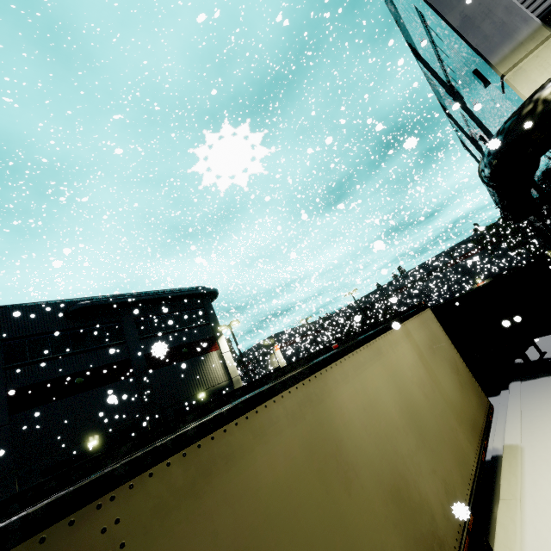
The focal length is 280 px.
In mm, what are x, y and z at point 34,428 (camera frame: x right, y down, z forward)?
(-14384, 9135, 16469)

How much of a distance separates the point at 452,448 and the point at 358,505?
263 cm

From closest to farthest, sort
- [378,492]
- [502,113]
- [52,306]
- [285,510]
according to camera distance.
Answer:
[285,510], [378,492], [502,113], [52,306]

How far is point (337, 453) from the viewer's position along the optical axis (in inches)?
112

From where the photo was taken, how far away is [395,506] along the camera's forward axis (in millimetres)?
2982

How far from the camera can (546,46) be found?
5754 millimetres

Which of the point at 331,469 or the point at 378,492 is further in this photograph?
the point at 378,492

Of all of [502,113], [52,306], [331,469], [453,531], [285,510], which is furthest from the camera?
[52,306]

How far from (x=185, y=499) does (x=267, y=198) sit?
8.09 metres

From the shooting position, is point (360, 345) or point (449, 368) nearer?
point (360, 345)

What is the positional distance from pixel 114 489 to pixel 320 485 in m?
1.77

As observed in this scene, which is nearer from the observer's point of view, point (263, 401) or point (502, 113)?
point (263, 401)

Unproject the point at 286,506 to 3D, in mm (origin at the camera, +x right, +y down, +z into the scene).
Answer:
(87, 1878, 2238)

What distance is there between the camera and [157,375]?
73.3 feet

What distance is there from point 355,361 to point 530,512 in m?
4.21

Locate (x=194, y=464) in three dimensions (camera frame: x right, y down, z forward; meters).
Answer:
(-0.58, 1.36, 1.98)

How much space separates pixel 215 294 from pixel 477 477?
87.3 feet

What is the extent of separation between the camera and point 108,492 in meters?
1.62

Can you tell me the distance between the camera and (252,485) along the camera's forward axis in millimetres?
2160

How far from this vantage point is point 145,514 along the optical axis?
168 centimetres

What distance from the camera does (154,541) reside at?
164cm

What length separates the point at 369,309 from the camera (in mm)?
58906

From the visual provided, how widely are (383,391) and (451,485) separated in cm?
155
